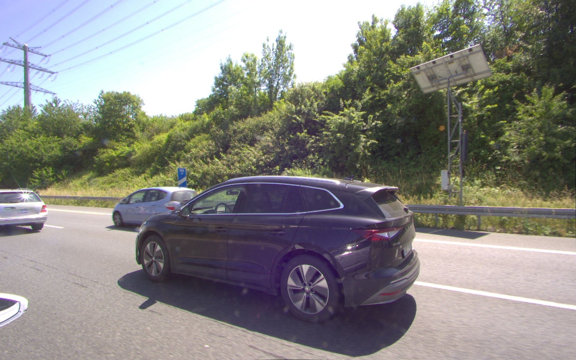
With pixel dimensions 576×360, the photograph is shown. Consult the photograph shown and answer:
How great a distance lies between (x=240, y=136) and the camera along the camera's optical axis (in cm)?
2294

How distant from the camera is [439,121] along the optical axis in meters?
16.4

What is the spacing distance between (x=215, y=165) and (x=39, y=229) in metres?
13.0

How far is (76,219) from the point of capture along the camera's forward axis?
13.9 metres

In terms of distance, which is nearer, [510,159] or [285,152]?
[510,159]

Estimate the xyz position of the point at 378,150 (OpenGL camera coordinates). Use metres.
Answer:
(5.37, 1.99, -17.61)

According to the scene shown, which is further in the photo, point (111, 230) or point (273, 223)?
point (111, 230)

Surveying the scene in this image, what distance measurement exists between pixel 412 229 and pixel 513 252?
17.2 feet

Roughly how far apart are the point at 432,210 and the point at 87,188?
31152mm

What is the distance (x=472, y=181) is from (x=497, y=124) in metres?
3.24

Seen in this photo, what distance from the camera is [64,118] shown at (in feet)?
147

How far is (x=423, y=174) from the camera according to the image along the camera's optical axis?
15.5 m

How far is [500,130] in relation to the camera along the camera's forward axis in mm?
14666

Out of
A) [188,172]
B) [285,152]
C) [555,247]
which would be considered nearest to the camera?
[555,247]

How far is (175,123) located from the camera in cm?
3610

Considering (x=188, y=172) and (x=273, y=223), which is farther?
(x=188, y=172)

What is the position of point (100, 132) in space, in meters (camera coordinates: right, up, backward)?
(-24.76, 6.69, -38.88)

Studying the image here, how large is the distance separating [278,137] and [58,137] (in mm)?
37075

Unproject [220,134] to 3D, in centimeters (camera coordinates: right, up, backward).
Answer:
(-616, 438, -2650)

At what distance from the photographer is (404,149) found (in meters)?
17.6

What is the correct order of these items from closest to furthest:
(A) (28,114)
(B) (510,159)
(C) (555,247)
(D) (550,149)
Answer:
1. (C) (555,247)
2. (D) (550,149)
3. (B) (510,159)
4. (A) (28,114)

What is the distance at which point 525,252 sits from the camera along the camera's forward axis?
6.68 m

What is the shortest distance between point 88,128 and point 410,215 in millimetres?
52122
